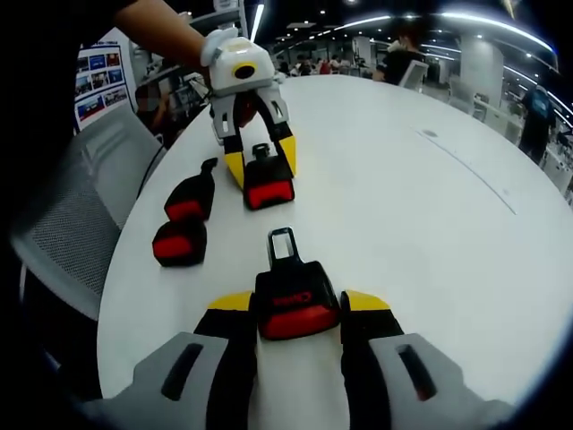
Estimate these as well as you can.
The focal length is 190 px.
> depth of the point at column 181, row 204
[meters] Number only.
0.178
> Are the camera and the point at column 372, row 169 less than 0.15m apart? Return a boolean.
False
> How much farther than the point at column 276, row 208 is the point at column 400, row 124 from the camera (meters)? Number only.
0.149
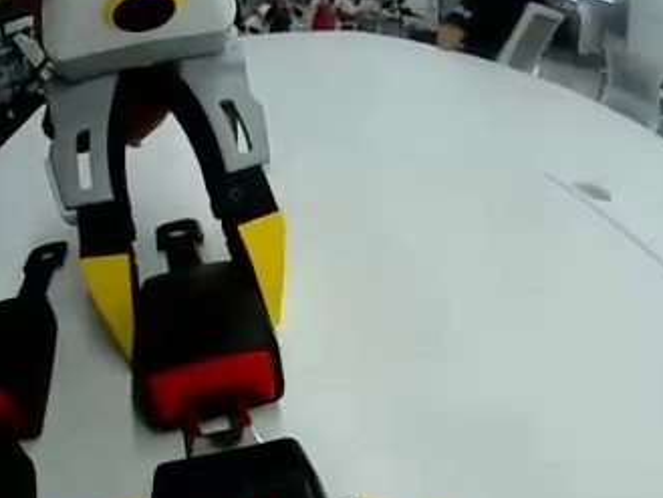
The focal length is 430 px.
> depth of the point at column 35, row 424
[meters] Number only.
0.123
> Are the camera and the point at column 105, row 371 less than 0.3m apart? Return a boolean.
True
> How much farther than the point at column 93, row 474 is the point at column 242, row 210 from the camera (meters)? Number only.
0.066
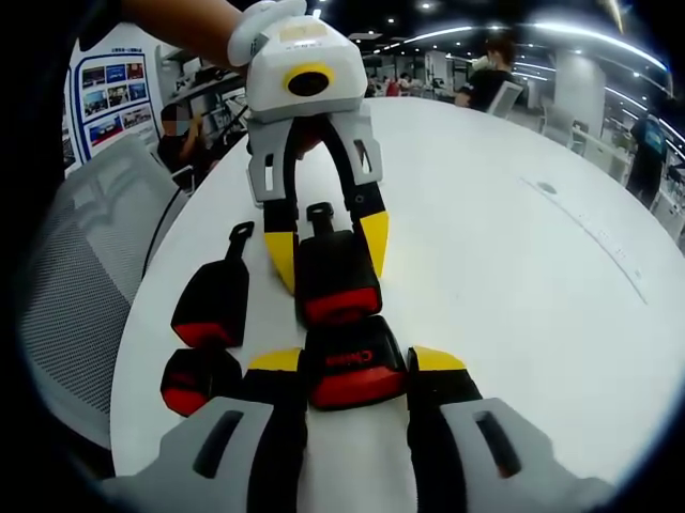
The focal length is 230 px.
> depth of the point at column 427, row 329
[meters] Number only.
0.134
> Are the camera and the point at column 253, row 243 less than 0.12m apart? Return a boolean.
False
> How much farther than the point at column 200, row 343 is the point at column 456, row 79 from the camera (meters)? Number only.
3.858
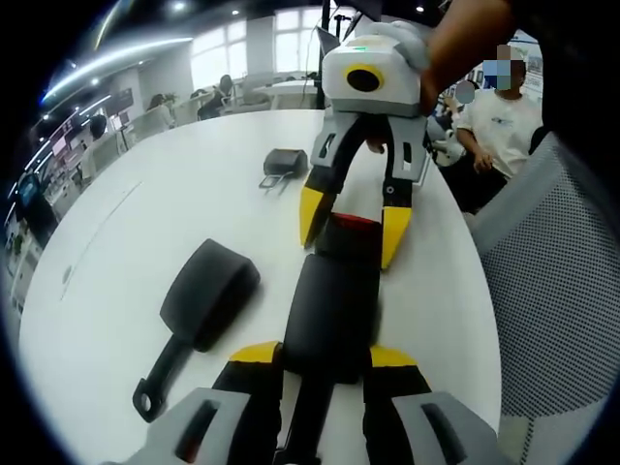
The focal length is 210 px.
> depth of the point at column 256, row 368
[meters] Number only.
0.080
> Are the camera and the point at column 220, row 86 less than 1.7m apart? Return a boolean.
False
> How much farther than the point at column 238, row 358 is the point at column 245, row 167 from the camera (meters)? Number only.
0.199
